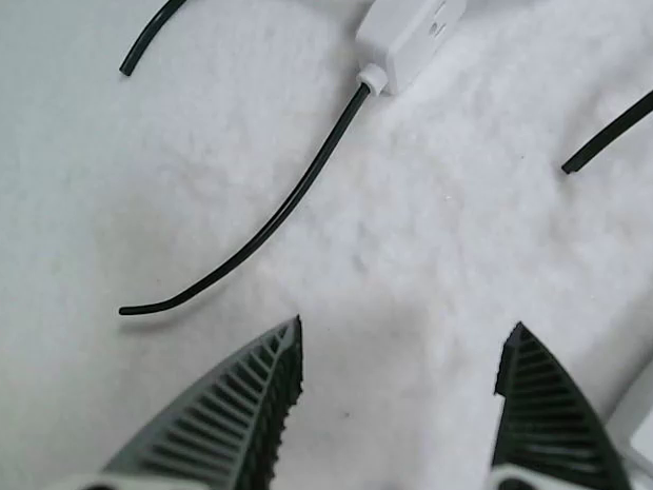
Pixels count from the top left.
The image puts the white socket at (410, 35) at a depth of 151 mm.
The camera's distance to the spot at pixel (300, 444) comes out to 146 mm.
In this image, the depth of the spot at pixel (554, 443) is roughly 89 mm.
distance from the white socket at (410, 35) to the spot at pixel (295, 131) is roughly 50 mm
In camera coordinates, the spot at pixel (75, 367) has a depth of 166 mm.
The camera sees the spot at pixel (167, 207) at a depth of 174 mm.
